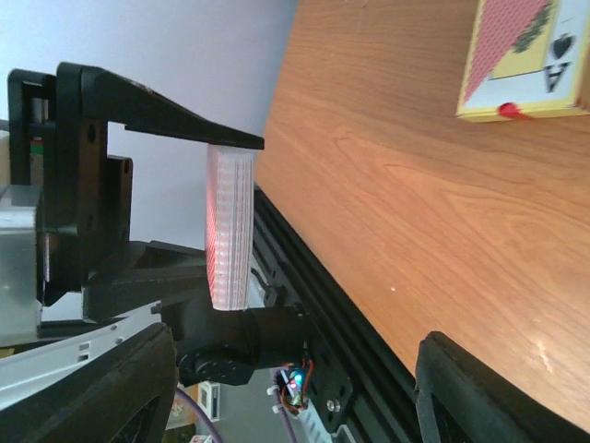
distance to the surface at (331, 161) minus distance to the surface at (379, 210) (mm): 70
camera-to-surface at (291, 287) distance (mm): 421
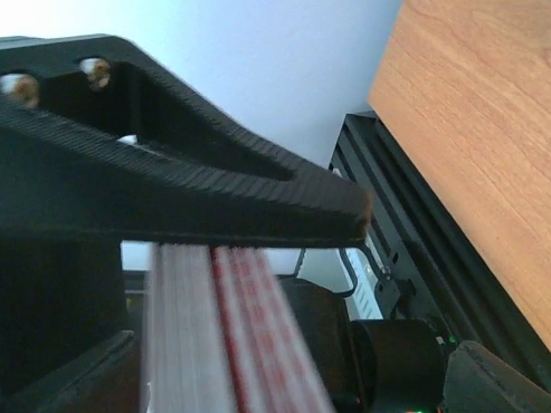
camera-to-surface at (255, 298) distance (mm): 64
